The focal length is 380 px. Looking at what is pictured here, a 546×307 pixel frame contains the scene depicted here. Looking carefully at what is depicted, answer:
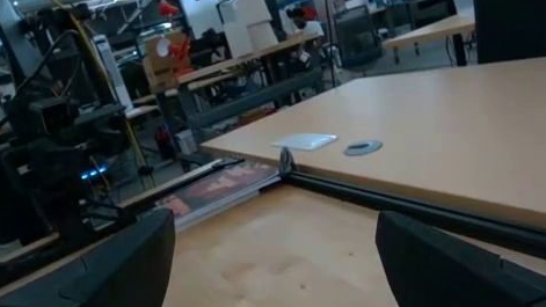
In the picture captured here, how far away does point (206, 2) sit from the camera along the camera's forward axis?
18.187ft

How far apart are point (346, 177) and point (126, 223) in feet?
1.38

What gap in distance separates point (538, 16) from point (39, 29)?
1341 mm

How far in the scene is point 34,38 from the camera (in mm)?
1012

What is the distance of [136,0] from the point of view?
5.29 metres

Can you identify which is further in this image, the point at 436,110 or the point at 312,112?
the point at 312,112

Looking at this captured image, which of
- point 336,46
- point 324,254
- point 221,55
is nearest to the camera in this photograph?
point 324,254

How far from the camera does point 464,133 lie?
0.68 metres

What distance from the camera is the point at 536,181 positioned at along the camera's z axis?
471mm

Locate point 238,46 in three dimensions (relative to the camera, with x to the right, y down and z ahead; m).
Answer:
(-0.244, -0.731, 2.598)

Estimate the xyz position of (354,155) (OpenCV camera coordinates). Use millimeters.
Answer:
(150, 5, 728)

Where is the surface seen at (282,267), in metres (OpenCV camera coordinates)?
(0.010, 0.134, 0.448)

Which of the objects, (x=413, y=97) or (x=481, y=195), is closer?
(x=481, y=195)

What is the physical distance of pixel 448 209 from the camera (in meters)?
0.46

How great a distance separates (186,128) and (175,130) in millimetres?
119

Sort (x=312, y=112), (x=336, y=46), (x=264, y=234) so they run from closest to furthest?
1. (x=264, y=234)
2. (x=312, y=112)
3. (x=336, y=46)

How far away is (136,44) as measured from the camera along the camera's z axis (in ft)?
16.41

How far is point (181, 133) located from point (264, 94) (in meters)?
0.69

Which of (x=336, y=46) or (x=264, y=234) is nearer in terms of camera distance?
(x=264, y=234)

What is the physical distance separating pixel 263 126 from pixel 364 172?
61.6cm

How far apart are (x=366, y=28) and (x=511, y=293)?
408.2cm

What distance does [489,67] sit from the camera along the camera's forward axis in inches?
41.80

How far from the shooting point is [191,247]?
21.89 inches
